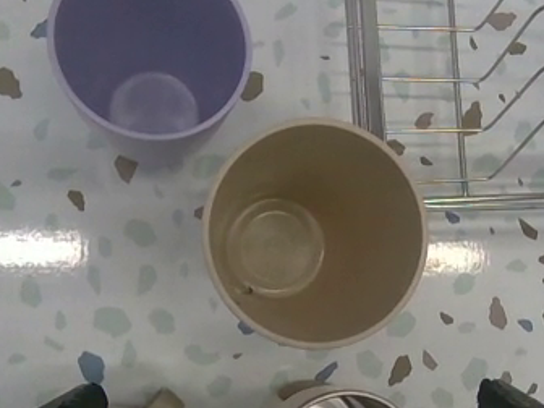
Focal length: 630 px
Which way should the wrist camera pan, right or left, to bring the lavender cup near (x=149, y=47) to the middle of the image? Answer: left
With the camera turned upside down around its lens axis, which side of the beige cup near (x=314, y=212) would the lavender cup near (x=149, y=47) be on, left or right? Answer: right
